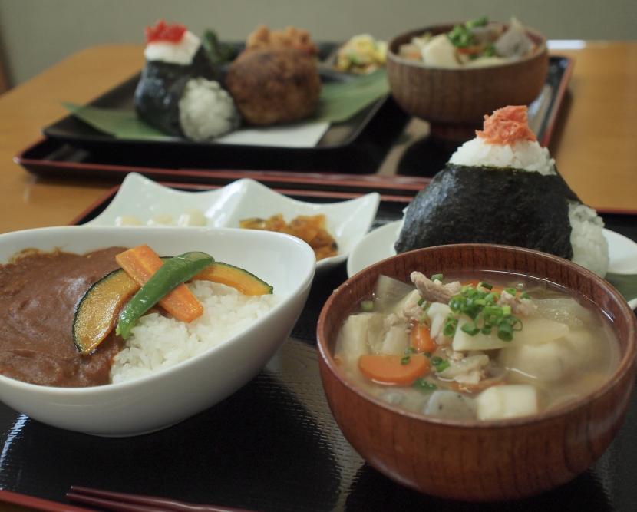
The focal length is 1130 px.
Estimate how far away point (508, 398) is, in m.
0.450
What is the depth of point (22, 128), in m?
0.938
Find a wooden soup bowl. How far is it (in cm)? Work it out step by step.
Location: (463, 83)
Endpoints: (390, 86), (545, 80)
Size in the image = √((545 − 390)² + (86 − 80)²) = 155 px
Real size ≈ 10.6 cm
Distance = focal length × real size ÷ size in the image = 1130 × 10.6 ÷ 155 = 77.3 cm
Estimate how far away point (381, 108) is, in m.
0.882
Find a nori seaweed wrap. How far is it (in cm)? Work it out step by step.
Location: (505, 199)
Endpoints: (430, 184), (602, 221)
Size in the image = √((602 − 430)² + (221 − 184)²) = 176 px
Real size ≈ 8.9 cm
Distance = focal length × real size ÷ size in the image = 1130 × 8.9 ÷ 176 = 57.1 cm
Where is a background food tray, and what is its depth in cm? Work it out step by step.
Location: (326, 156)
Endpoints: (15, 160), (556, 121)
Size in the image = √((556 − 15)² + (160 − 121)²) = 542 px
Real size ≈ 40.3 cm
Distance = focal length × real size ÷ size in the image = 1130 × 40.3 ÷ 542 = 84.0 cm
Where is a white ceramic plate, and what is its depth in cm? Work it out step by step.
Location: (240, 207)
Endpoints: (113, 198), (371, 221)
Size in the image = √((371 − 113)² + (221 − 198)²) = 259 px
Real size ≈ 16.0 cm
Distance = focal length × real size ÷ size in the image = 1130 × 16.0 ÷ 259 = 69.8 cm
